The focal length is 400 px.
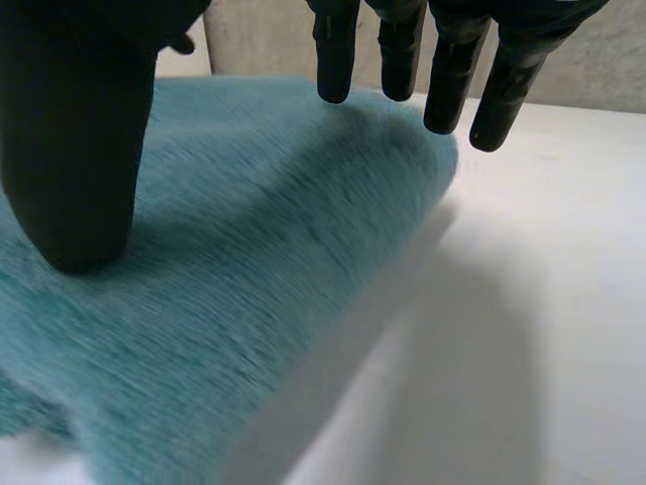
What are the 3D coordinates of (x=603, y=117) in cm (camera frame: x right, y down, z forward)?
(34.6, -14.8, 48.0)

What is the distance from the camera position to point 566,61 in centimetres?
50.9

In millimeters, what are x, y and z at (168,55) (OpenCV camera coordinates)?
(-290, -353, 757)

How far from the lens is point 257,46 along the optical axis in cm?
77.2

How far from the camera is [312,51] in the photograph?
709mm

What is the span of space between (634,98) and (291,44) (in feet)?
1.758

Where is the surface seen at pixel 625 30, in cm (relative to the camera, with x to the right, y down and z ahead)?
(36.1, -24.6, 46.6)

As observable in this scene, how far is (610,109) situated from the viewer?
0.505 metres

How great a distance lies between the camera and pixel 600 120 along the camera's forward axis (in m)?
0.468

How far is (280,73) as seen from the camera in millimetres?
770

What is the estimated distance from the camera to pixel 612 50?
479mm

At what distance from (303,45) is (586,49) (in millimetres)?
440

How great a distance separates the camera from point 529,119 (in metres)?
0.483

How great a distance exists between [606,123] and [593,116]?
31mm

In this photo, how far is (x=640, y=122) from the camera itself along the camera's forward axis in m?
0.456
